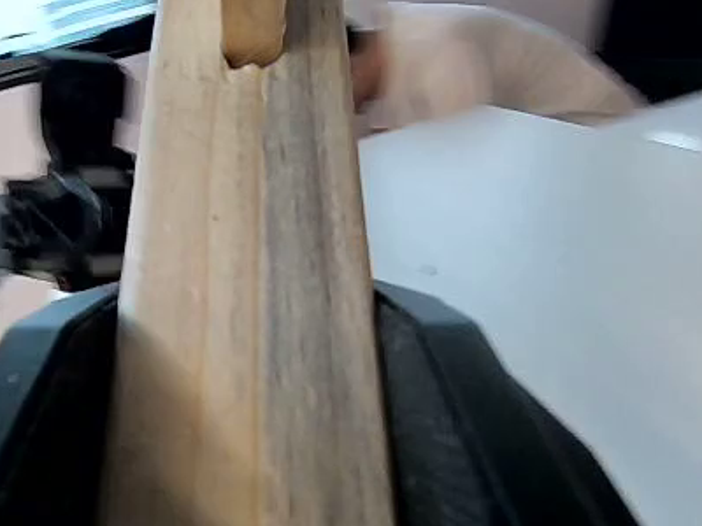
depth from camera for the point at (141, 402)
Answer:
around 73 millimetres
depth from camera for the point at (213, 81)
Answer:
around 101 millimetres
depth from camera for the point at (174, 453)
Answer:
around 70 millimetres
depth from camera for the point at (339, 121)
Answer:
around 101 millimetres
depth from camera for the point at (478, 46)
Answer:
around 961 millimetres
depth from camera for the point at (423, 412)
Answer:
around 69 millimetres
